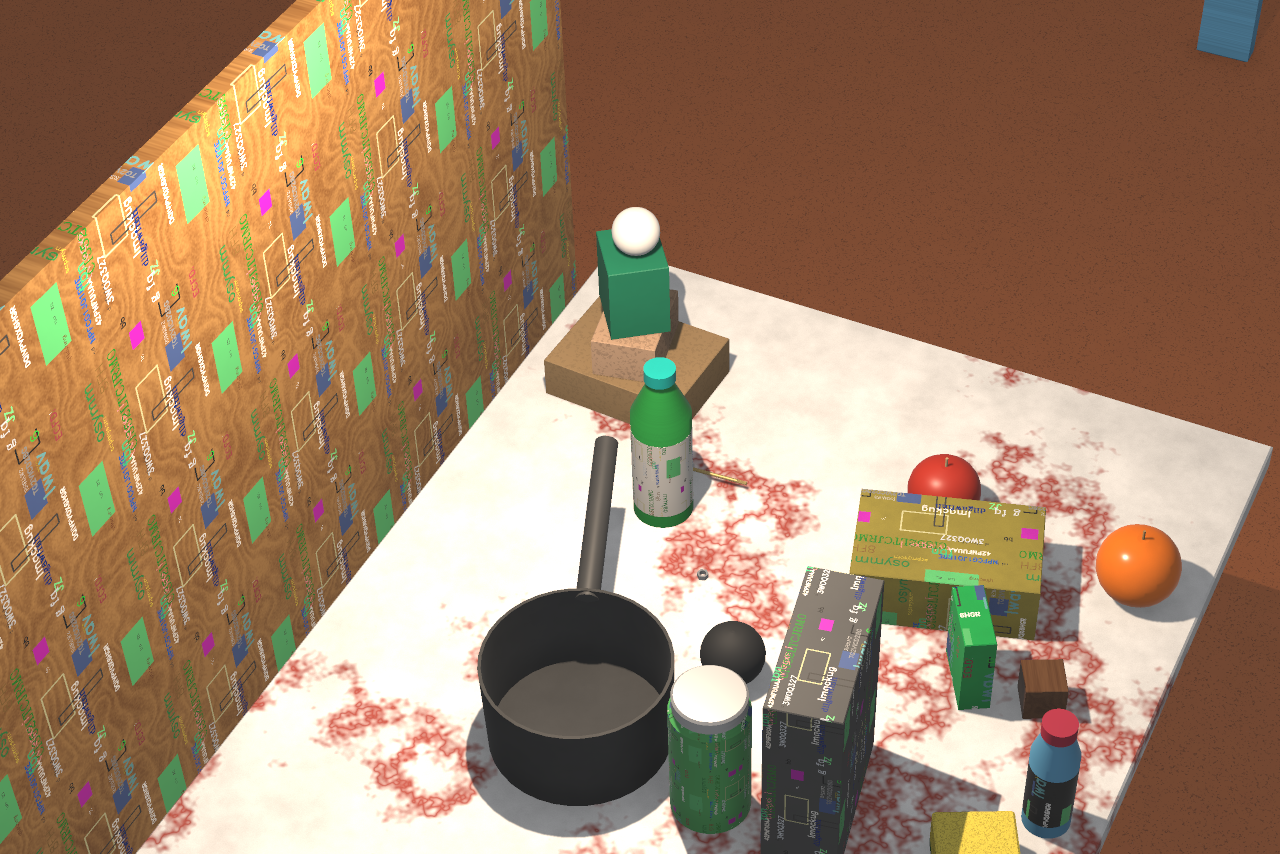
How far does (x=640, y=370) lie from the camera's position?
92.50 inches

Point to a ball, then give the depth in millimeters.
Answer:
(635, 231), 2268 millimeters

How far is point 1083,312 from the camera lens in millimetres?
3704

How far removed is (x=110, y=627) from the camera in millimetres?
1975

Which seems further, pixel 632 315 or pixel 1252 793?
pixel 1252 793

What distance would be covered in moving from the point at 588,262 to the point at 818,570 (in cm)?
193.3

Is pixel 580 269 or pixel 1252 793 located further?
pixel 580 269

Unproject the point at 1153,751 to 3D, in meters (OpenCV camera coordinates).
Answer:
(0.667, 0.422, 3.078)

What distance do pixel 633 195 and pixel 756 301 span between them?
1.460m

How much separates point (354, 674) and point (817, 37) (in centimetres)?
237.4

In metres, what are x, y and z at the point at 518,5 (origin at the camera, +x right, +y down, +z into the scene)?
(-0.119, -0.413, 2.323)

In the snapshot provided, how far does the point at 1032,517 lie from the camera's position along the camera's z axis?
2.187m

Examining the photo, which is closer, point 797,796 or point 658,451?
point 797,796

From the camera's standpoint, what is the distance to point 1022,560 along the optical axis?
2.148 m

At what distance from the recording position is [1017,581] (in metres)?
2.130

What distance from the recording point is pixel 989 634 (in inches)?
80.92

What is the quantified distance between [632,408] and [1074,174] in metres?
1.938

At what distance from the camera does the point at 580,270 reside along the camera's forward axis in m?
3.810
